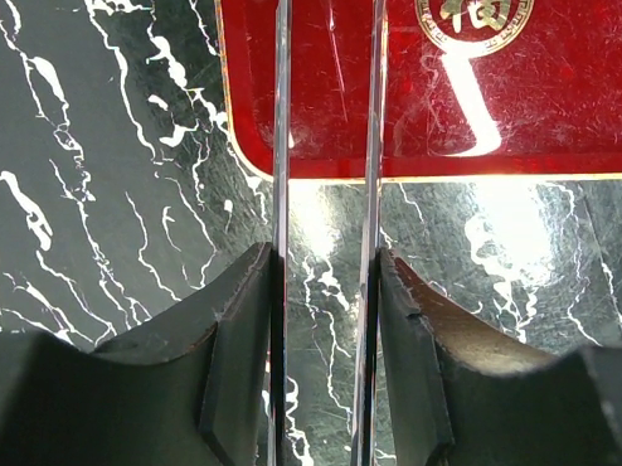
- With the least rotation, the arm should get the red tray at (x=562, y=18) off the edge of the image. Should the camera yaw left or right?
- Left
- From the viewpoint of someone looking out from the camera, is the red tray at (x=562, y=18) on their right or left?
- Right
